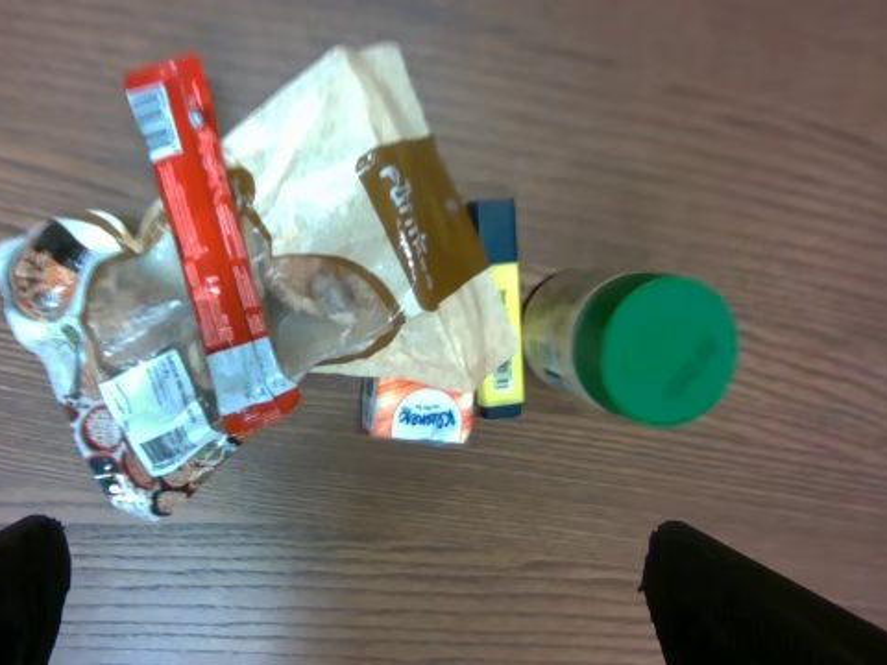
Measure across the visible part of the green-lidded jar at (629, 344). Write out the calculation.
Actual span: about 6.0 cm
Opposite edges: (625, 416), (633, 274)
Span in the image = sqrt((633 - 625)^2 + (416 - 274)^2) = 142 px
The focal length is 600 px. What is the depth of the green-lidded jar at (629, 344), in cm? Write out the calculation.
Depth = focal length * actual span / span in the image = 600 * 6.0 / 142 = 25.4 cm
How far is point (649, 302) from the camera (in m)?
0.249
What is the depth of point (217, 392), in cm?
23.7
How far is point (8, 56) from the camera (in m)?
0.274
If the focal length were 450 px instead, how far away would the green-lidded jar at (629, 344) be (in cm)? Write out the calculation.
Depth = focal length * actual span / span in the image = 450 * 6.0 / 142 = 19.0 cm
